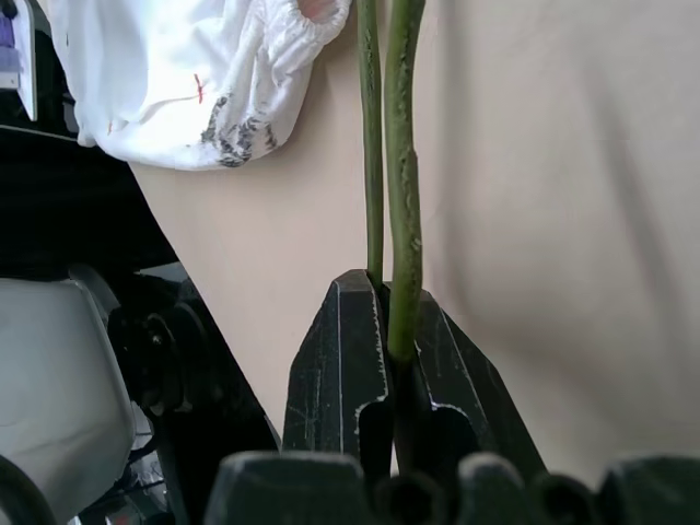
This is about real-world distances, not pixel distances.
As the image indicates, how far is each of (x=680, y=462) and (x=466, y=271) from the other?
0.07 m

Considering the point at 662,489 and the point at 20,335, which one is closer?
the point at 662,489

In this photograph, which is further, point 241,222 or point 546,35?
point 241,222

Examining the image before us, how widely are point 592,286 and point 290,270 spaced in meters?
0.11

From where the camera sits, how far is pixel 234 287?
0.695 feet

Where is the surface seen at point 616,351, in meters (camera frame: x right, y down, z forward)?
(0.060, 0.021, 0.097)

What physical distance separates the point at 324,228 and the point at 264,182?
0.04 meters

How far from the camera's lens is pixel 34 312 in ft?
0.91

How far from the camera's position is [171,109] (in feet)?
0.58

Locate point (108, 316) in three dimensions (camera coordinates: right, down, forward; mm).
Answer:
(-184, 44, 331)

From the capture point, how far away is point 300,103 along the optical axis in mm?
149

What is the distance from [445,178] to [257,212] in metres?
0.10

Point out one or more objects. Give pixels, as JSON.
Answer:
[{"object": "wire", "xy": [399, 164]}]

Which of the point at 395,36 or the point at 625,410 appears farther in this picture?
the point at 625,410

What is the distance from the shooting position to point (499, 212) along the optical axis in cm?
11.1

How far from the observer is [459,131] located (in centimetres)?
11.5

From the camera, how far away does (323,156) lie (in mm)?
153

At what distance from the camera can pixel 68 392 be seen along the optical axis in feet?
0.86
